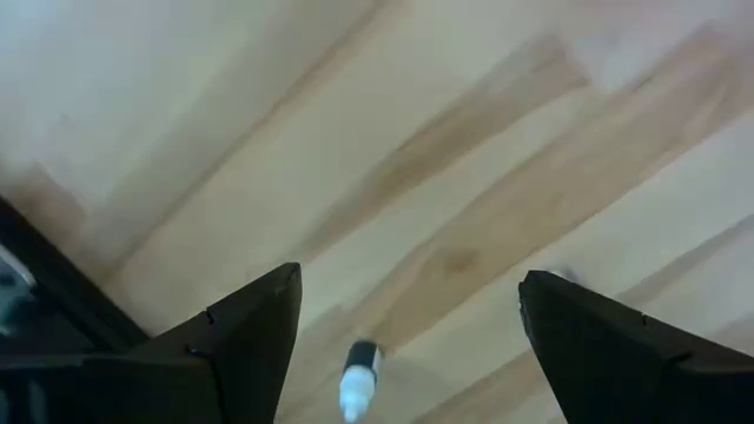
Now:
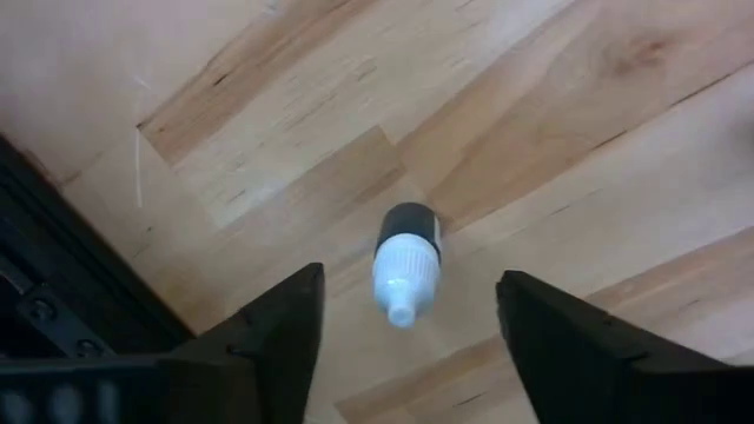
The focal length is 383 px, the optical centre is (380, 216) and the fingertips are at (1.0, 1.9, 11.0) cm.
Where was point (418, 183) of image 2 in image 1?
[365, 330]
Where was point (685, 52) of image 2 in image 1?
[485, 257]
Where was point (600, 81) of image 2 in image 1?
[448, 274]
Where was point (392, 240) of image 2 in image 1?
[350, 369]
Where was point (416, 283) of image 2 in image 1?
[359, 398]
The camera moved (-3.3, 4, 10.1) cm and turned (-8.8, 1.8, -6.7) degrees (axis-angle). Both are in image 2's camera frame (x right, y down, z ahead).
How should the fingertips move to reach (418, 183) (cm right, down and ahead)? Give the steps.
Match in image 1: (365, 330)
Lens distortion: small
Without the rotation = (365, 330) rotated by (8.8, -1.8, 6.7) degrees = (344, 265)
Parallax in y = 265 − 183 = 82 px
Pixels from centre = 265 − 216 = 49 px
Depth = (focal length × move down − pixels from centre × move ahead) ÷ parallax = (383 × 4 − 49 × 10.1) ÷ 82 = (1532 − 494.9) ÷ 82 = 1037.1 ÷ 82 = 12.6 cm
Right of the camera = (x − centre x) × depth ÷ focal length = (418 − 380) × 12.6 ÷ 383 = 1.3 cm
Down from the camera = (y − centre y) × depth ÷ focal length = (183 − 216) × 12.6 ÷ 383 = -1.1 cm
Offset = (right, down, depth) − fingertips = (1.3, -1.1, 12.6) − (1.0, 1.9, 11.0) = (0.3, -3.0, 1.6) cm
Would closing now pinch that exact spot? no
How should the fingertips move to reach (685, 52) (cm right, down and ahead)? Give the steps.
Match in image 1: (485, 257)
Lens distortion: small
Without the rotation = (485, 257) rotated by (8.8, -1.8, 6.7) degrees = (470, 209)
Parallax in x = 470 − 685 = -215 px
Pixels from centre = 470 − 380 = 90 px
Depth = (focal length × move right − pixels from centre × move ahead) ÷ parallax = (383 × (-3.3) − 90 × 10.1) ÷ (-215) = (-1263.9 − 909) ÷ (-215) = -2172.9 ÷ (-215) = 10.1 cm
Right of the camera ≈ 8.2 cm
Down from the camera ≈ -4.4 cm
Offset = (right, down, depth) − fingertips = (8.2, -4.4, 10.1) − (1.0, 1.9, 11.0) = (7.2, -6.3, -0.9) cm
Would closing now pinch that exact spot? no
